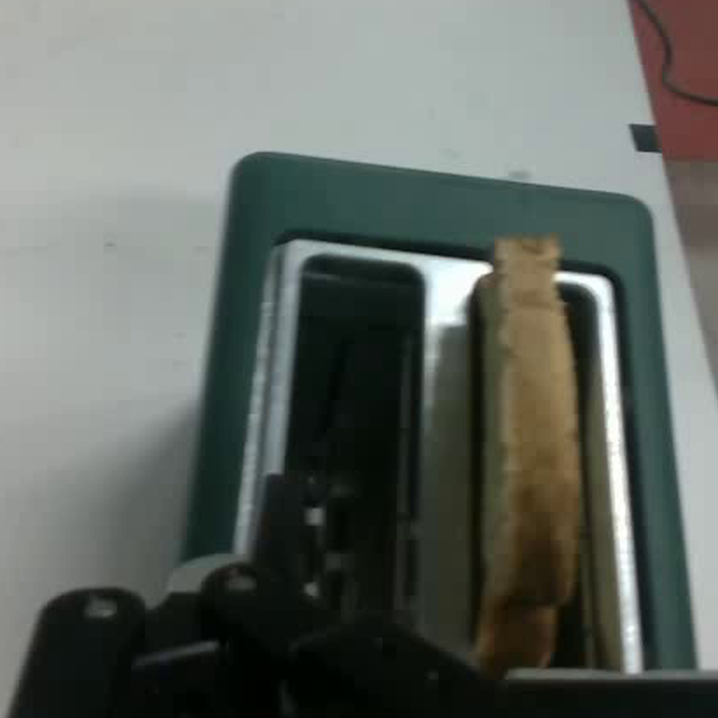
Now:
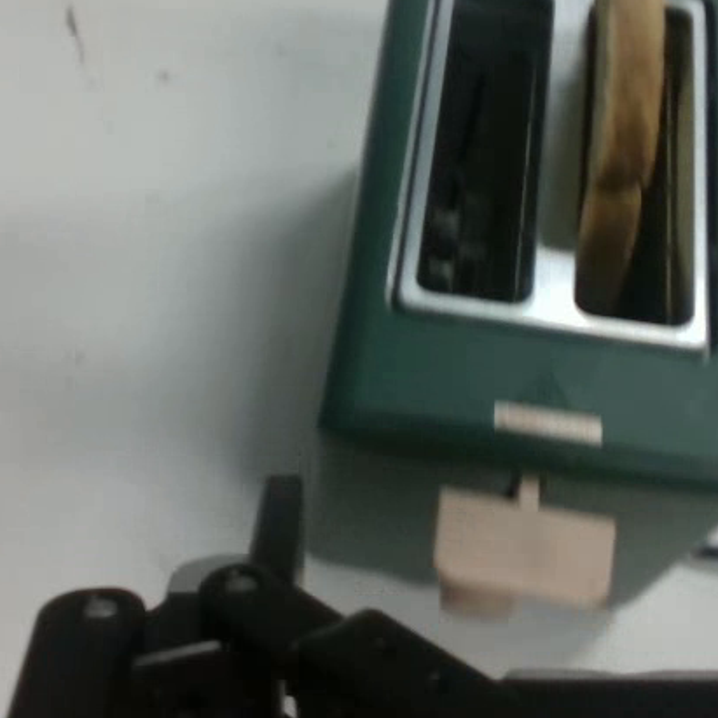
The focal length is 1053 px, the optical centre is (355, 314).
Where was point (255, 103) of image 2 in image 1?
[78, 316]
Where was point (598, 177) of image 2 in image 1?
[497, 601]
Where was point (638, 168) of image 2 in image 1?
[552, 594]
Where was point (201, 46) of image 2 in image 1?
[11, 243]
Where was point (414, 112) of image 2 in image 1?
[248, 453]
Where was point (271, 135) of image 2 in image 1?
[98, 357]
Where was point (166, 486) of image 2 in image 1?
out of view
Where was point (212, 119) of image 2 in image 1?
[23, 340]
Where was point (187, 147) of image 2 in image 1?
out of view
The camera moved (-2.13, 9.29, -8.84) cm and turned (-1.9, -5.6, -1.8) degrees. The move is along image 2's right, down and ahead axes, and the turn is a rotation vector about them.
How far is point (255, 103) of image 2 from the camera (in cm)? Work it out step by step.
Match in image 1: (78, 316)
Lens distortion: small
Corrected for the turn = (78, 316) rotated by (1.9, 5.6, 1.8) degrees = (186, 274)
Shift in y = 274 − 103 = 171 px
Pixels from centre = 274 − 314 = -40 px
Depth = (focal length × move down − pixels from centre × move ahead) / shift = (1053 × 9.29 − (-40) × (-8.84)) / 171 = (9782.37 − 353.6) / 171 = 9428.77 / 171 = 55.1 cm
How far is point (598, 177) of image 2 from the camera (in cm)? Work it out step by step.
Match in image 1: (497, 601)
Lens distortion: small
Corrected for the turn = (497, 601) rotated by (1.9, 5.6, 1.8) degrees = (593, 574)
Shift in y = 574 − 177 = 397 px
Pixels from centre = 574 − 314 = 260 px
Depth = (focal length × move down − pixels from centre × move ahead) / shift = (1053 × 9.29 − 260 × (-8.84)) / 397 = (9782.37 − (-2298.4)) / 397 = 12080.77 / 397 = 30.4 cm
